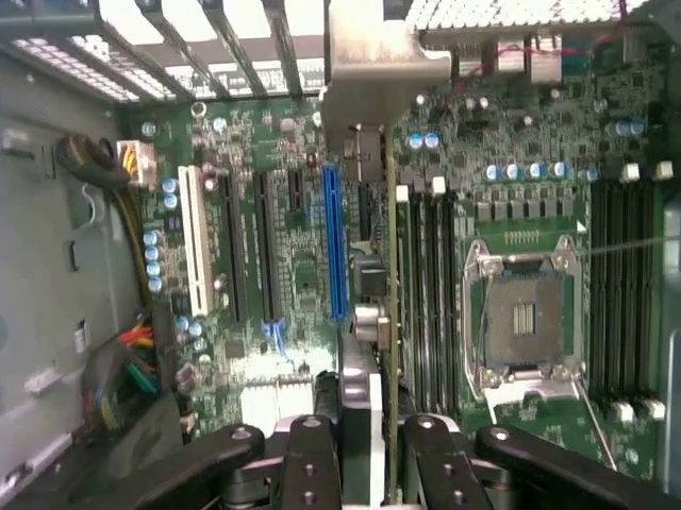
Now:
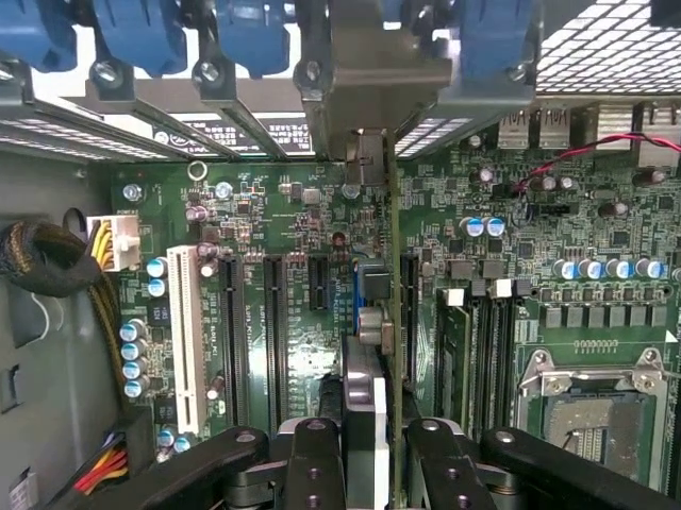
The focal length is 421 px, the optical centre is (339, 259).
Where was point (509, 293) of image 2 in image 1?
[443, 189]
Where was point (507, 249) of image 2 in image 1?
[444, 160]
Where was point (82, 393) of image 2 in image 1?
[117, 282]
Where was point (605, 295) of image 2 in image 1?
[526, 195]
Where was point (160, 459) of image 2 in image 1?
[178, 339]
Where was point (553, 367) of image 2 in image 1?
[489, 254]
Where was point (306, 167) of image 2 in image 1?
[283, 103]
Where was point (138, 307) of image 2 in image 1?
[157, 221]
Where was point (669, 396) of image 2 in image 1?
[584, 275]
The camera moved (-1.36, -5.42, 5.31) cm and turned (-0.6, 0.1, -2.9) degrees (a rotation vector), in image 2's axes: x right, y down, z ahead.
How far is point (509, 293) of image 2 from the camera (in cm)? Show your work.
Match in image 1: (443, 189)
Lens distortion: small
Without the rotation = (443, 189) rotated by (0.6, -0.1, 2.9) degrees = (446, 190)
Disparity in y = 190 − 293 = -103 px
Pixels from centre = 190 − 259 = -69 px
Depth = (focal length × move down − pixels from centre × move ahead) / disparity = (421 × (-5.42) − (-69) × 5.31) / (-103) = (-2281.82 − (-366.39)) / (-103) = -1915.43 / (-103) = 18.6 cm
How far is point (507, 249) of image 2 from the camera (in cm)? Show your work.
Match in image 1: (444, 160)
Lens distortion: small
Without the rotation = (444, 160) rotated by (0.6, -0.1, 2.9) degrees = (448, 161)
Disparity in y = 161 − 249 = -88 px
Pixels from centre = 161 − 259 = -98 px
Depth = (focal length × move down − pixels from centre × move ahead) / disparity = (421 × (-5.42) − (-98) × 5.31) / (-88) = (-2281.82 − (-520.38)) / (-88) = -1761.44 / (-88) = 20.0 cm
